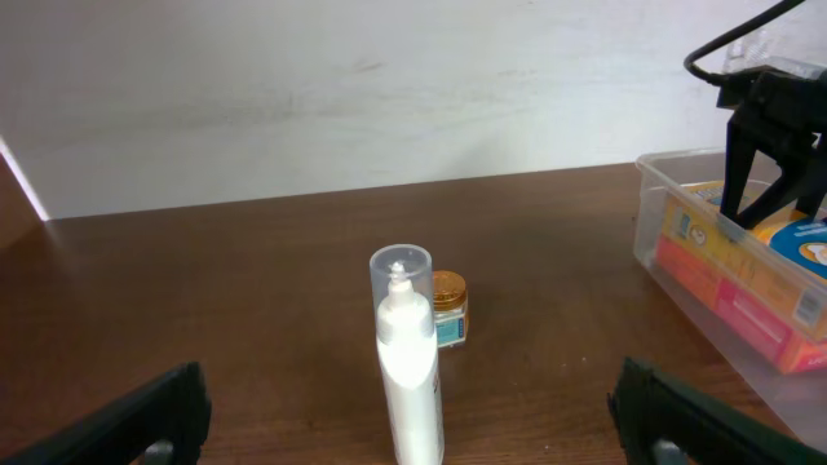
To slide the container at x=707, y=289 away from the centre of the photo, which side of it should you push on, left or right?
left
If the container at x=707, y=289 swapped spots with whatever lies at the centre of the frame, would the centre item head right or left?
right
